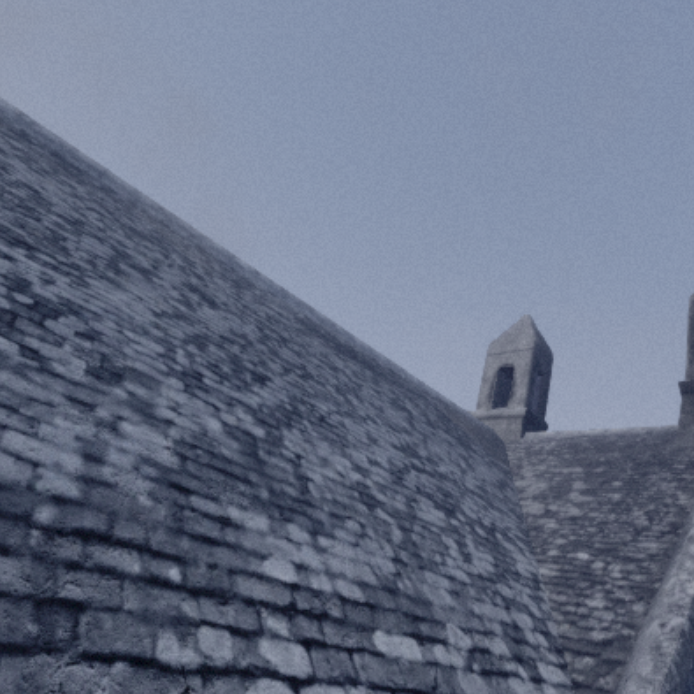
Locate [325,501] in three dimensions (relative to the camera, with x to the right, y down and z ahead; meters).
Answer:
(-0.17, 1.50, 5.40)

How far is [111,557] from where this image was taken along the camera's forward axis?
328cm

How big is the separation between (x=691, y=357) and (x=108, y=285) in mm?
11280

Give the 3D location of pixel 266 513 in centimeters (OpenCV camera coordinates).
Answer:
(-61, 135, 458)

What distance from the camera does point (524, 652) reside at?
5614 millimetres

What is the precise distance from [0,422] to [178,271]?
15.6 feet

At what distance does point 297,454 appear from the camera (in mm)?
5806

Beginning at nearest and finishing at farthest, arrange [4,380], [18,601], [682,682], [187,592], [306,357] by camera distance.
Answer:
[18,601]
[187,592]
[4,380]
[682,682]
[306,357]

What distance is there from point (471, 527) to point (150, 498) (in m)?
5.00

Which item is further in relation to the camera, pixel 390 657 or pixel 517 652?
pixel 517 652

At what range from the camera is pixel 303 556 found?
14.6ft

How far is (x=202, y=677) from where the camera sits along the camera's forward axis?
9.86 feet

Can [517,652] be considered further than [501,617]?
No

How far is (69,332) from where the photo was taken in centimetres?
484

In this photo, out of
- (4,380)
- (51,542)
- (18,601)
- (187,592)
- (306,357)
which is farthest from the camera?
(306,357)

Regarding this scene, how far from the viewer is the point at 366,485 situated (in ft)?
20.7

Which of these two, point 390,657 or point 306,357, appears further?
point 306,357

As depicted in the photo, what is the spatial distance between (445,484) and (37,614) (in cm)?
631

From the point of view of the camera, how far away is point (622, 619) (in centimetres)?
643

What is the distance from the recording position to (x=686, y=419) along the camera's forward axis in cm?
1075

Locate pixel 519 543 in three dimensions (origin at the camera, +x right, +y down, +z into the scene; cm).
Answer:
(275, 314, 846)

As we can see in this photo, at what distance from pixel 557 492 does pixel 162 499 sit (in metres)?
8.60

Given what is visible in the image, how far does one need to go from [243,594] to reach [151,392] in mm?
1962
